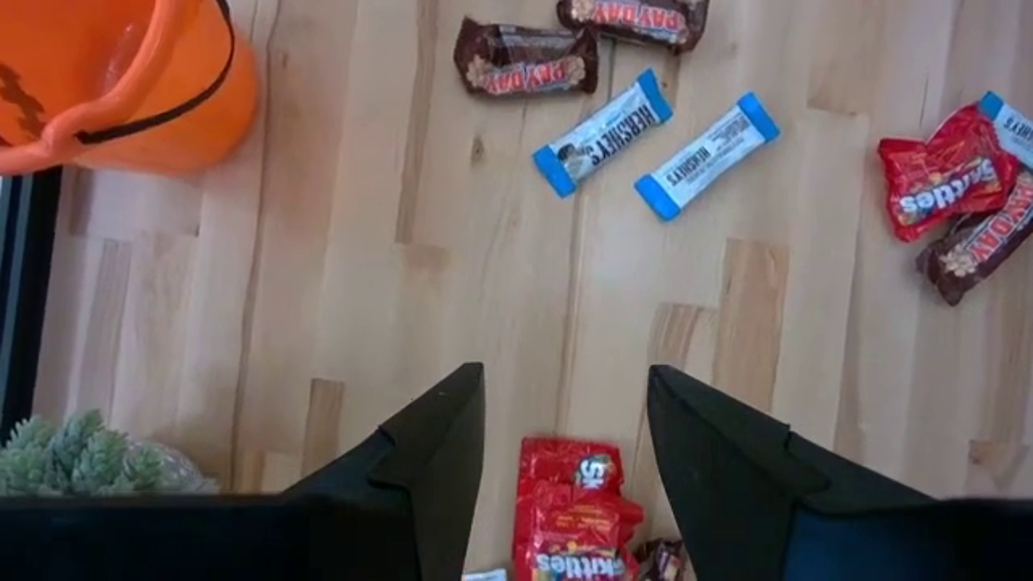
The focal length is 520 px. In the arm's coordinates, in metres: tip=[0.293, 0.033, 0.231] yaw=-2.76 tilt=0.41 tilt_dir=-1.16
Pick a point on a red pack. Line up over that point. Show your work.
Red pack: pixel (953, 171)
Spot straight below the gripper: (542, 345)
Offset right in the image ≈ 0.257 m
Offset up in the image ≈ 0.109 m
Image right, in the arm's axes = (cos(yaw), sin(yaw)) = (cos(-2.76), sin(-2.76)) = (-0.928, -0.372)
Image up, in the arm's axes = (-sin(yaw), cos(yaw)) = (0.372, -0.928)
Move = offset right · image right + offset up · image up = 0.257 · (-0.928, -0.372) + 0.109 · (0.372, -0.928) = (-0.198, -0.197) m
New position = tip + move = (0.293, 0.033) + (-0.198, -0.197) = (0.095, -0.164) m
Length of the move = √((-0.198)² + (-0.197)²) = 0.279 m
Lined up before moving (within 0.02 m)? 0.279 ≥ 0.02, so no
